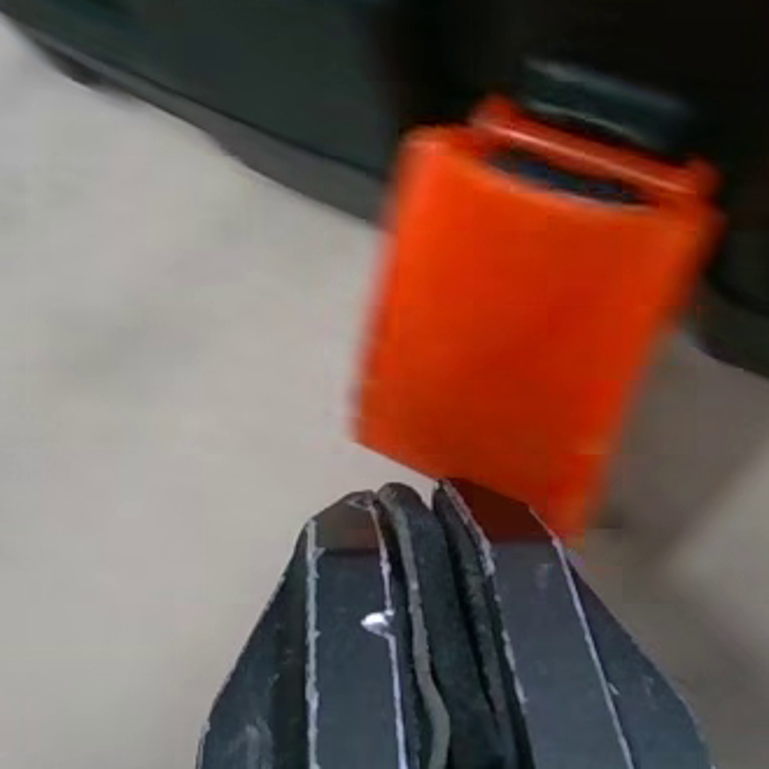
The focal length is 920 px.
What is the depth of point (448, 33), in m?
0.092
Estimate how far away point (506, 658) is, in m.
0.065
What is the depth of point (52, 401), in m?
0.143
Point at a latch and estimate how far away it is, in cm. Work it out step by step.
Pixel: (523, 313)
Endpoints: (431, 476), (583, 138)
Size in pixels = sqrt((583 - 431)^2 + (476 - 138)^2) = 371 px
True size: about 3.5 cm
Distance from the camera = focal length * true size / size in pixels = 920 * 3.5 / 371 = 8.7 cm
